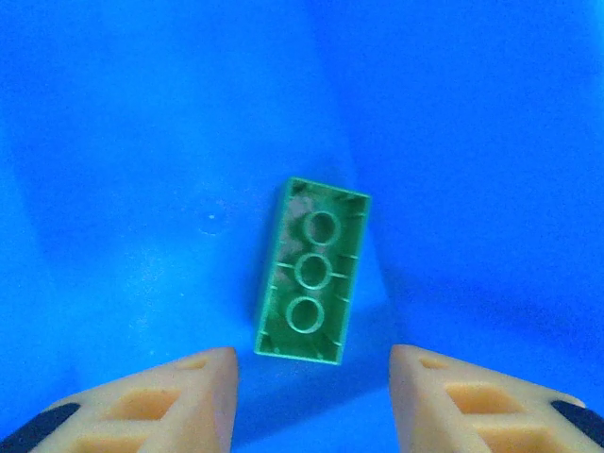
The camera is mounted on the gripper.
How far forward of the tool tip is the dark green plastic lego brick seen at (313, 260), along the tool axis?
2.1 in.
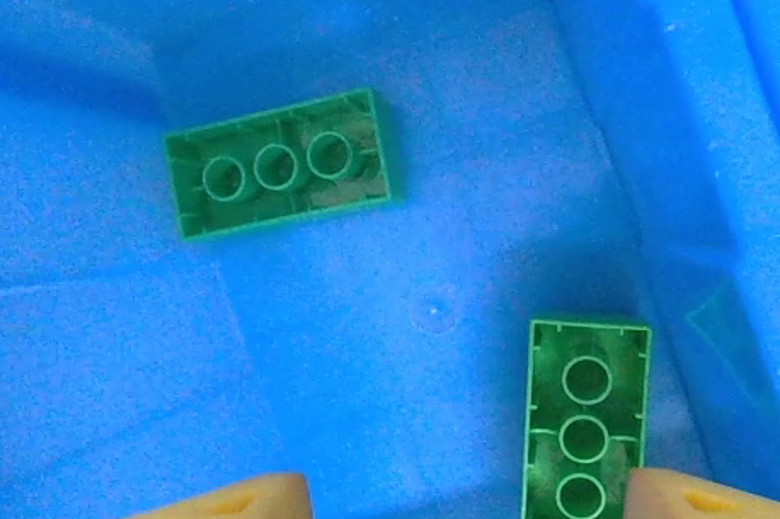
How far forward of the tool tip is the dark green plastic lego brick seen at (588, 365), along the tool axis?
3.2 in.
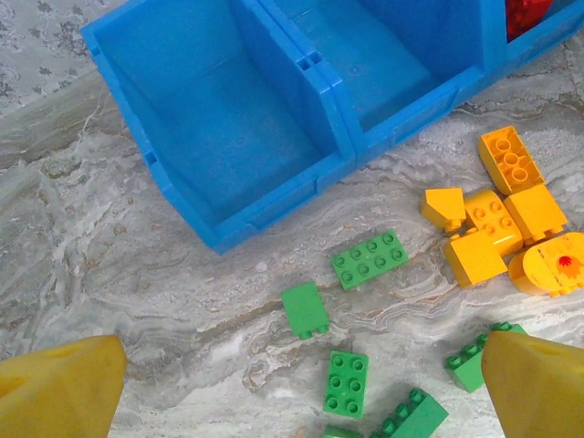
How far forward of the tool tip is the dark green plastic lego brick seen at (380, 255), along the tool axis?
8.2 in.
